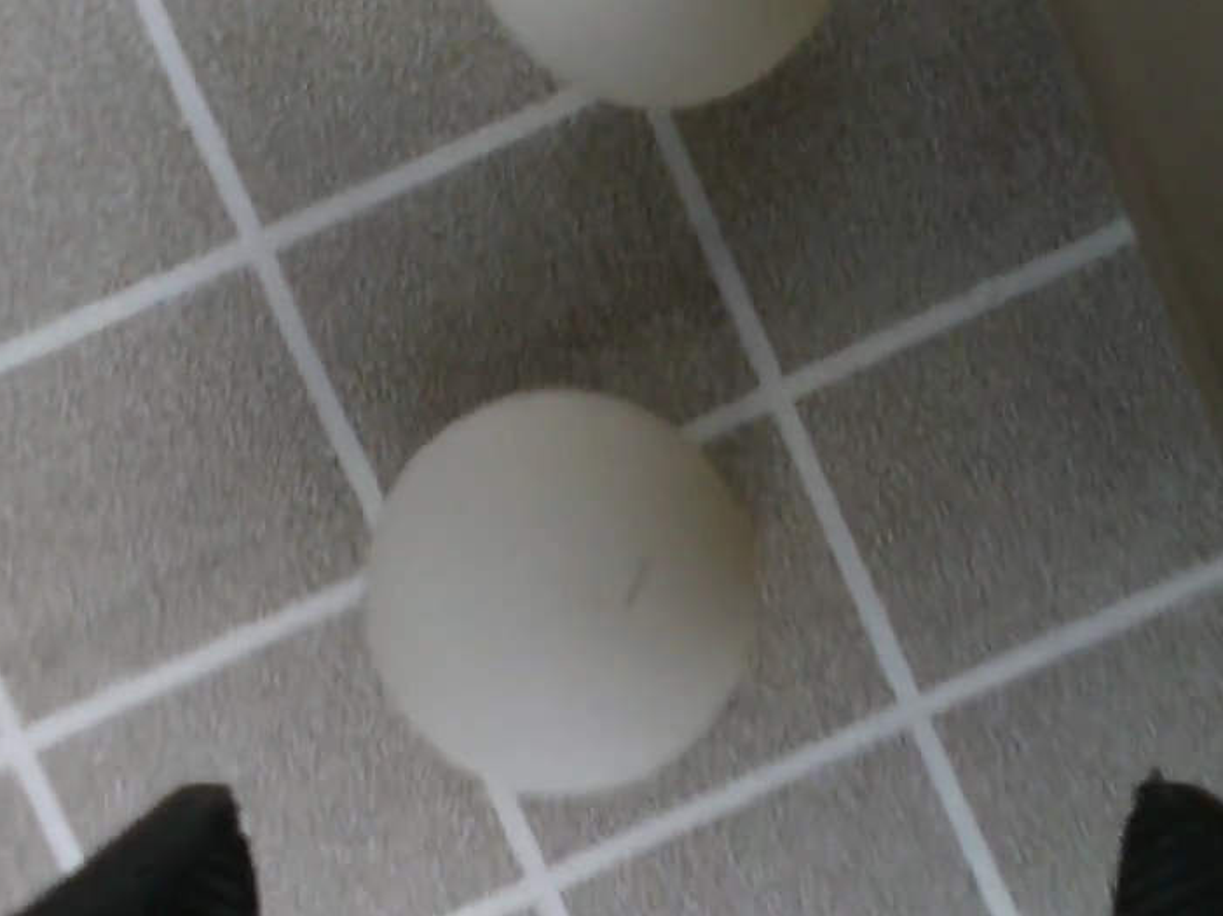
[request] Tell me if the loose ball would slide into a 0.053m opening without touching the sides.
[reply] Yes
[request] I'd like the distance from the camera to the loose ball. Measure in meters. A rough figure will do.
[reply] Roughly 0.15m
